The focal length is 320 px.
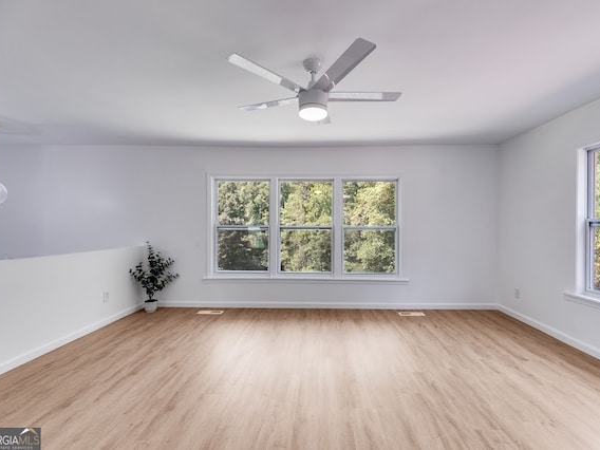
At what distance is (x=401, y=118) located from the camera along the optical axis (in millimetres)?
3720

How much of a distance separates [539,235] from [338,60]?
3681mm

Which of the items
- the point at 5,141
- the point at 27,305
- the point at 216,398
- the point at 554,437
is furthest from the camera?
the point at 5,141

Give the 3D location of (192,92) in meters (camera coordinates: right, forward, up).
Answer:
(-1.00, 3.05, 1.24)

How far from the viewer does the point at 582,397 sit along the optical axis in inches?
94.2

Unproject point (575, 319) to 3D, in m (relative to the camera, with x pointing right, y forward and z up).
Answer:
(3.00, 3.38, -1.03)

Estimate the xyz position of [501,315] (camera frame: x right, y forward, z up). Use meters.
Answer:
(2.97, 4.62, -1.33)

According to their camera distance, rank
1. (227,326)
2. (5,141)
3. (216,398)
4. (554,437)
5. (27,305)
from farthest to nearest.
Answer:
(5,141), (227,326), (27,305), (216,398), (554,437)

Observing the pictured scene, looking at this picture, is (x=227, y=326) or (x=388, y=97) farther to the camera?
(x=227, y=326)

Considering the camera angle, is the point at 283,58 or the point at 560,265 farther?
the point at 560,265

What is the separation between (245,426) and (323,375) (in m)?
0.91

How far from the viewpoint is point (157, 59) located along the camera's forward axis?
2454 mm

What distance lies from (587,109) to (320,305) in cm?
410

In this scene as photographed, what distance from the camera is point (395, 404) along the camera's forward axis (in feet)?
7.77

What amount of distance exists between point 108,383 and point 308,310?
9.42ft

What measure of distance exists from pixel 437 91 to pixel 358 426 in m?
2.84

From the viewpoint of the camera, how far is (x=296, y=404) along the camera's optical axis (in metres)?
2.39

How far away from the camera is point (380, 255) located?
16.9 ft

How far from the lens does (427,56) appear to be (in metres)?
2.32

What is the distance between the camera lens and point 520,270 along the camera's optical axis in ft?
14.4

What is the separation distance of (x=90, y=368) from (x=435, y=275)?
4560mm

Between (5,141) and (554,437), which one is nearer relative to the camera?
(554,437)

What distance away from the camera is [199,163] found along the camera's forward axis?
5.22 meters
